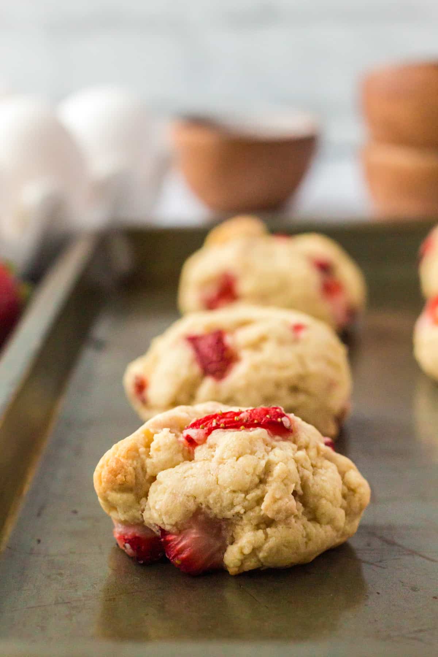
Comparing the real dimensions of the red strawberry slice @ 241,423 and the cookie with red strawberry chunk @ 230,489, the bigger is the cookie with red strawberry chunk.
